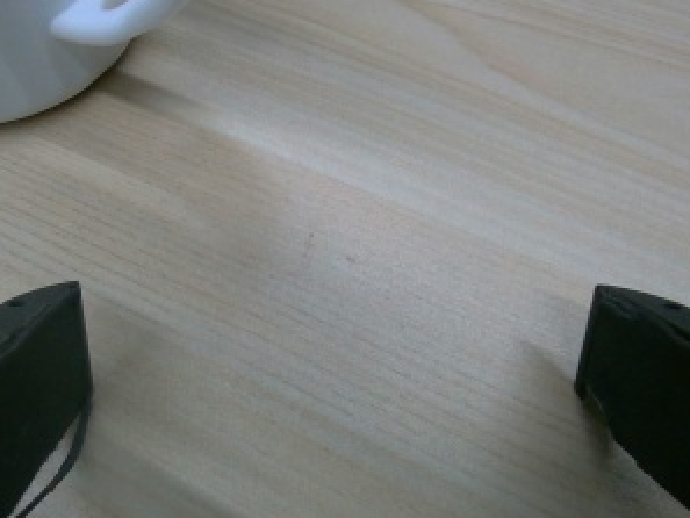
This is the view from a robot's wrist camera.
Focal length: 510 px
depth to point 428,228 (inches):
5
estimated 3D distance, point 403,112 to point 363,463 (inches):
3
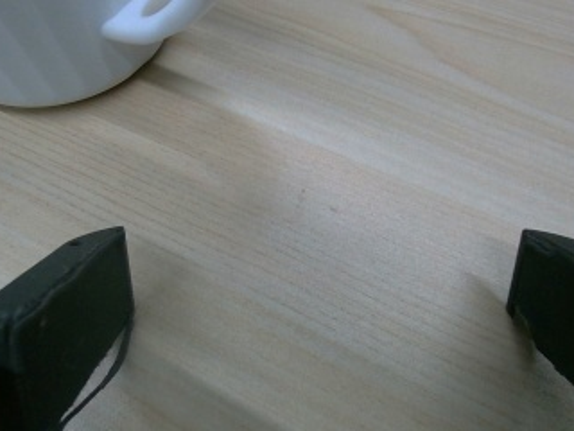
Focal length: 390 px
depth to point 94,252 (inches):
3
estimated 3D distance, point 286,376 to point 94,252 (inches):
2
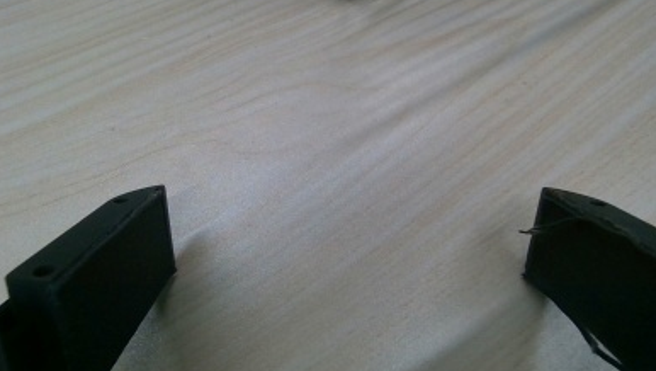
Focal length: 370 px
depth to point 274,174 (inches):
4
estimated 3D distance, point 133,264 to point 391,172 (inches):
3
